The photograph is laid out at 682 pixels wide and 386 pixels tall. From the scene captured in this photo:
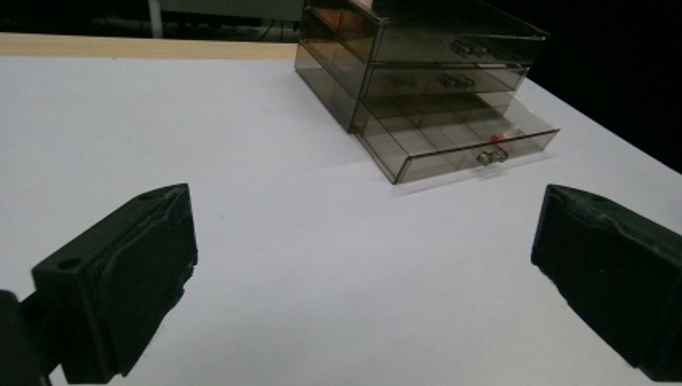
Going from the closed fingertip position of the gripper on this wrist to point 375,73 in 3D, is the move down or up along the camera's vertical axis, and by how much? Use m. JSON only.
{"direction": "up", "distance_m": 0.111}

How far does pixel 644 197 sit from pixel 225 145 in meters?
0.447

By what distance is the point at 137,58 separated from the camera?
1.118 ft

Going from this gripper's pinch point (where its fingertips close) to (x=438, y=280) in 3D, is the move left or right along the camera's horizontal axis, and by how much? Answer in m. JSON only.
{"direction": "right", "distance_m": 0.055}

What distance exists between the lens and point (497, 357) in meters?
0.201

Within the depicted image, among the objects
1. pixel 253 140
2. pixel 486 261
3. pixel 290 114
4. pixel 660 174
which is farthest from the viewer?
pixel 660 174

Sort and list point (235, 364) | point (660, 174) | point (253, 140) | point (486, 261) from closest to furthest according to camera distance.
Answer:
1. point (235, 364)
2. point (486, 261)
3. point (253, 140)
4. point (660, 174)

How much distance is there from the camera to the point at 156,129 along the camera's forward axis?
10.82 inches

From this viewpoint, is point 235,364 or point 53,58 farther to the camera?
point 53,58

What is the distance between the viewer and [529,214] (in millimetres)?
310

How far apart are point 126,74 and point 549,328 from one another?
1.302 feet

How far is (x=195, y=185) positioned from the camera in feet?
0.797

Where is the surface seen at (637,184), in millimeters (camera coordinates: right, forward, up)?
(347, 406, 11)

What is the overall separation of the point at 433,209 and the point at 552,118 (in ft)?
1.067

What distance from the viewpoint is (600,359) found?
0.218 metres

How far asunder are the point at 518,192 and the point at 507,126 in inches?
5.25

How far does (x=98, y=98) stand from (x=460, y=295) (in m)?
0.318

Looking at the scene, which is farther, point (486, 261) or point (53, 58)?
point (53, 58)

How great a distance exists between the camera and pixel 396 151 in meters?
0.288

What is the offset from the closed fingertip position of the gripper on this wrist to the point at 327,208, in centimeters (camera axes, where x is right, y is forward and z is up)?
(-2.0, 14.3, -0.3)

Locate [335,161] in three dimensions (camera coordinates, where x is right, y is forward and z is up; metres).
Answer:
(-0.005, 0.299, 0.027)

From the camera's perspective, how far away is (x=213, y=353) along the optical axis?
16.9cm

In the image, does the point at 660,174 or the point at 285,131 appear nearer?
the point at 285,131

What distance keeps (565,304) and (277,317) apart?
0.659 ft

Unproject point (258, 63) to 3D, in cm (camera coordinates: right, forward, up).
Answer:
(-9.5, 39.9, 14.9)

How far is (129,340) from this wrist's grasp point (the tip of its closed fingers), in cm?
7.2

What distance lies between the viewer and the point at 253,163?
0.273 meters
